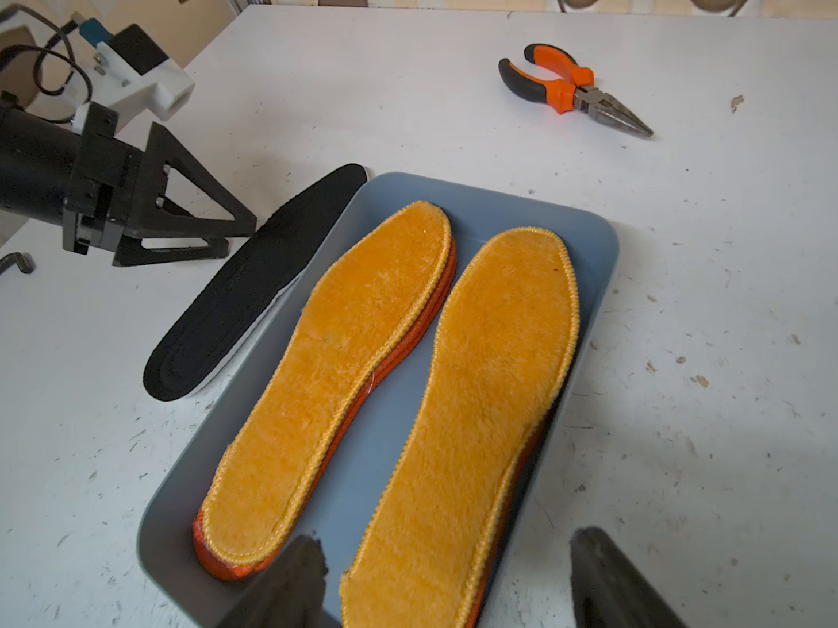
the orange-yellow insole seen at 506,336 left-right relation to gripper	right
forward distance from the jaw tips along the approach axis to the orange-yellow insole seen at 506,336	13.3 centimetres
